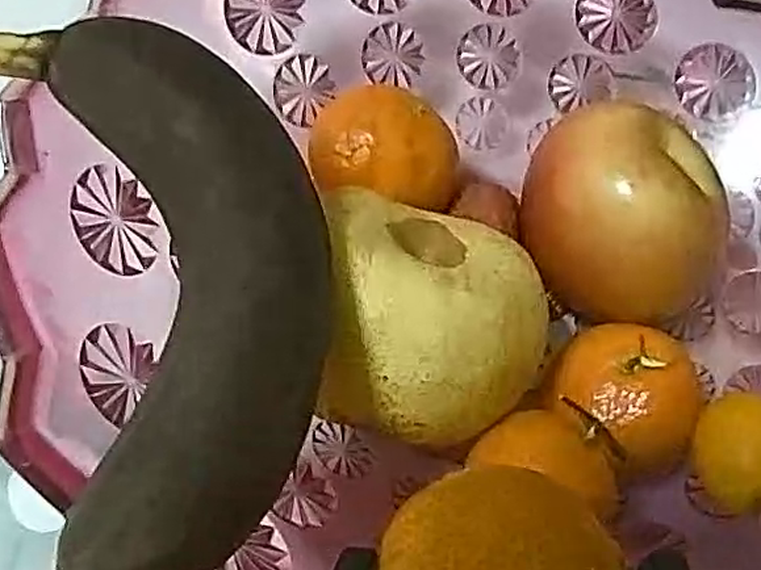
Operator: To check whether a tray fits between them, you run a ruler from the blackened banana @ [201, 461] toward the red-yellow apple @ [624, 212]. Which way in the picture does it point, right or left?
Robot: right
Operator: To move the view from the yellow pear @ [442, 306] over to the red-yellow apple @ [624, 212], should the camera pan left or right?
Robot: right
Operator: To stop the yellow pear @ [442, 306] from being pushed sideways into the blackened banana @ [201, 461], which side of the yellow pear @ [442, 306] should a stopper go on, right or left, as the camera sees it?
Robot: left
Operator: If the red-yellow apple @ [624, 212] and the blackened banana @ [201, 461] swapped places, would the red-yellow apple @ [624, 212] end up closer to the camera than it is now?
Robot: yes
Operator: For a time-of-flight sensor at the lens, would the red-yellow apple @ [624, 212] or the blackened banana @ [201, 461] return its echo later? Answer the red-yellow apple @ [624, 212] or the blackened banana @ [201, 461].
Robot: the red-yellow apple
